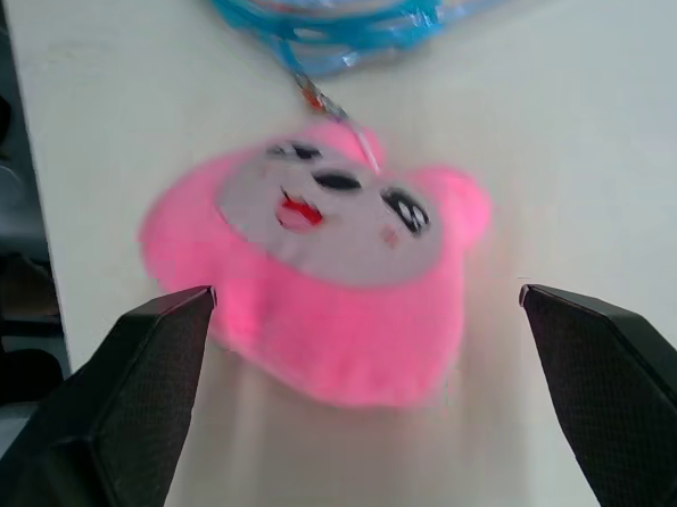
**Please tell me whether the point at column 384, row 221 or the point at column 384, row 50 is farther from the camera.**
the point at column 384, row 50

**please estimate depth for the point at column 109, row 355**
about 6.6 cm

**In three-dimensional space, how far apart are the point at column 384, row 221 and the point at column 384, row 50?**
about 10.7 cm

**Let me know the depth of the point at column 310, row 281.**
about 10.8 cm

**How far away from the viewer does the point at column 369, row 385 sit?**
about 11.3 cm

